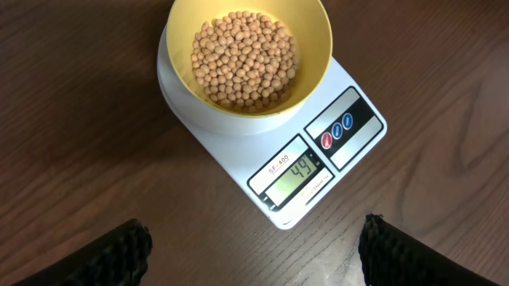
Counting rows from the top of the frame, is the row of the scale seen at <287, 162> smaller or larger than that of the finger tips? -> The row number is smaller for the scale seen at <287, 162>.
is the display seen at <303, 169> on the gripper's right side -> yes
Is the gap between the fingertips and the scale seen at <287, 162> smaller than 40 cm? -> yes
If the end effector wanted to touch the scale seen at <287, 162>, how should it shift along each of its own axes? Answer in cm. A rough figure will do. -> You'd move 3 cm right, 5 cm down and 14 cm forward.
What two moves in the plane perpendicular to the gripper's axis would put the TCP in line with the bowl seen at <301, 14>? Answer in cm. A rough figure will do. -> The in-plane displacement from the gripper axis to the bowl seen at <301, 14> amounts to 4 cm right and 7 cm up.
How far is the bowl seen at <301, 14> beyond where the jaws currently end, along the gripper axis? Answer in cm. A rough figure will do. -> 16 cm forward.
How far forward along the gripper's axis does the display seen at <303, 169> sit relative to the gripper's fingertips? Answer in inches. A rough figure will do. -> I'd say 5 in.
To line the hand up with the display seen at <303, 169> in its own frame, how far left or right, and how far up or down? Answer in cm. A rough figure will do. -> Go 4 cm right and 6 cm down.
